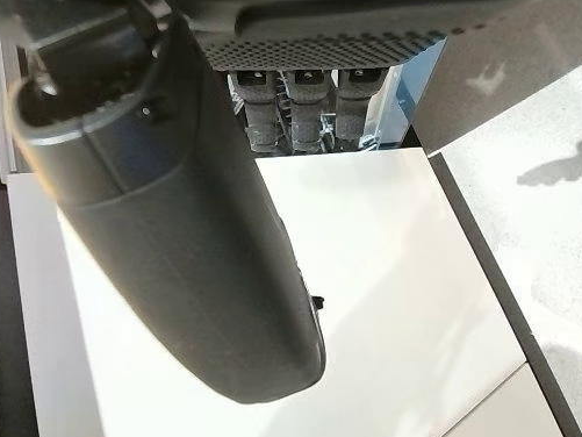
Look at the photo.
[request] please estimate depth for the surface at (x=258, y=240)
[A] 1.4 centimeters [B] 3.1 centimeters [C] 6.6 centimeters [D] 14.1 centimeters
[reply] C
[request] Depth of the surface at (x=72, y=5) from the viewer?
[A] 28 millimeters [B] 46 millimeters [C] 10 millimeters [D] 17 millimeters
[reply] B
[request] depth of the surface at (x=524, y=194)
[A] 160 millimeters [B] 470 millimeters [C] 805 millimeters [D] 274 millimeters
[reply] C
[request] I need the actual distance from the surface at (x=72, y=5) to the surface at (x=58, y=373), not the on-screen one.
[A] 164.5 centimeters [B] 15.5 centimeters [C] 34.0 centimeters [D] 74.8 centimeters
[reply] C
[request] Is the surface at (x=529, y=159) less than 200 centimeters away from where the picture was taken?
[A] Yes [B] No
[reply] A
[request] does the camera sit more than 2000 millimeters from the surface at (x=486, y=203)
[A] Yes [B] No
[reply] B
